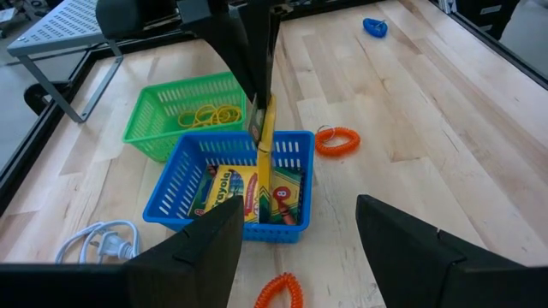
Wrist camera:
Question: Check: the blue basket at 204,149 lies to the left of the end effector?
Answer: Yes.

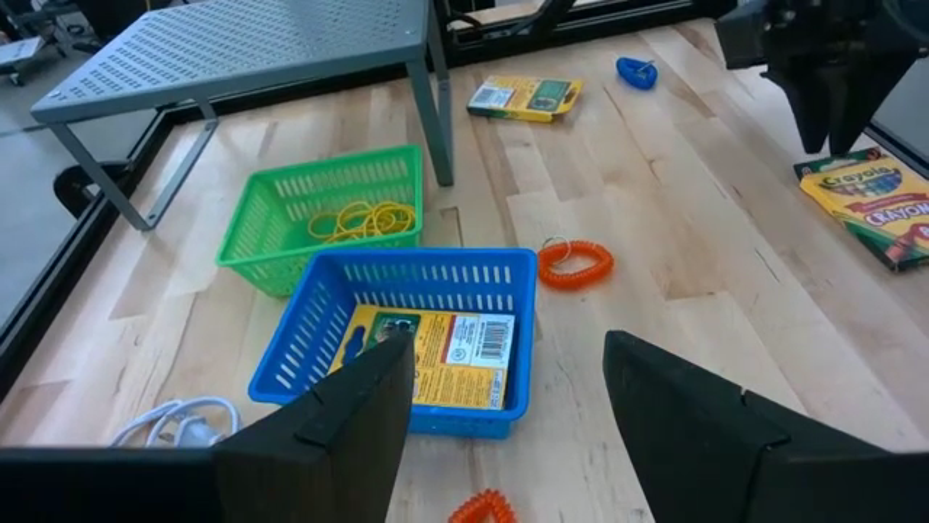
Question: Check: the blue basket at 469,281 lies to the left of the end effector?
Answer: Yes.

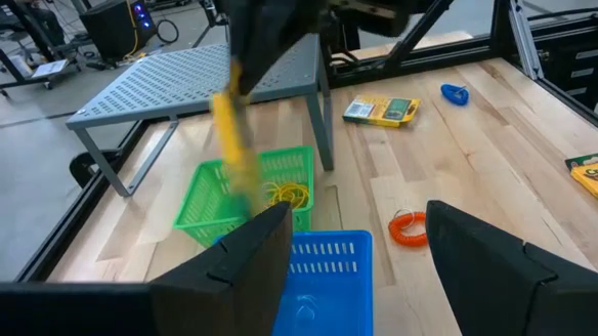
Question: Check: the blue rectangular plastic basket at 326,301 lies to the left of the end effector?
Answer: Yes.

